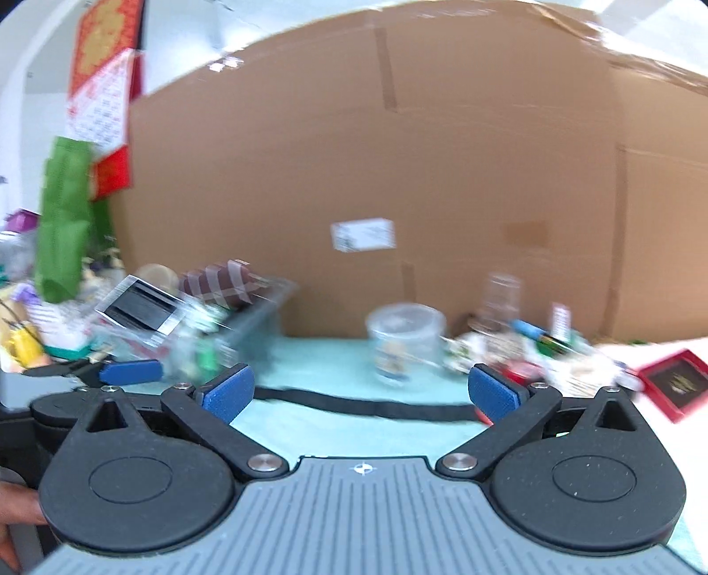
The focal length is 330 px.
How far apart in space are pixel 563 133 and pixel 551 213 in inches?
4.45

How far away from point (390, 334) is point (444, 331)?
0.131 meters

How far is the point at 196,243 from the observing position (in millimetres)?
541

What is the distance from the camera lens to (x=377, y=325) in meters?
0.431

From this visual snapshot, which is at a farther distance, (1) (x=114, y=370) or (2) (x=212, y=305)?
(2) (x=212, y=305)

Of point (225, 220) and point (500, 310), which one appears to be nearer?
point (500, 310)

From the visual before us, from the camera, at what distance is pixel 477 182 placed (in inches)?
15.74

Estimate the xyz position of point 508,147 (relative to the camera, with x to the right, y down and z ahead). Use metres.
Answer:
(0.187, -0.183, 0.372)

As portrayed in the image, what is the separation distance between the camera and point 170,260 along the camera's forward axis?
573 mm

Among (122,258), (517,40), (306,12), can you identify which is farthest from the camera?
(306,12)

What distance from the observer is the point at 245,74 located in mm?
410

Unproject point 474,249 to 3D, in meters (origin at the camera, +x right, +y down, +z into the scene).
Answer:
(0.150, -0.053, 0.434)

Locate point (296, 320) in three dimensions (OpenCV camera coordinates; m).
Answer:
(-0.114, 0.054, 0.544)

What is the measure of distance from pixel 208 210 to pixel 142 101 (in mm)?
301

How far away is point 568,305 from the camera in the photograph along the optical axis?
0.426 meters

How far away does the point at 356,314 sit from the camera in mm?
513

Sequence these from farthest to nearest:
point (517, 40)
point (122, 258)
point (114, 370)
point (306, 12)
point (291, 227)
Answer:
point (306, 12) > point (122, 258) > point (291, 227) > point (517, 40) > point (114, 370)

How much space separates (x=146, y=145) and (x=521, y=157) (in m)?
0.652

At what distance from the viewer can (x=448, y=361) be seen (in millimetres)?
436

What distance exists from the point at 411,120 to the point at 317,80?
0.478 feet

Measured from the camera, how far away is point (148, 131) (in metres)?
0.488

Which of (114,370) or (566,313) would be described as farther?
(566,313)

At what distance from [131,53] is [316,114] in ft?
1.721
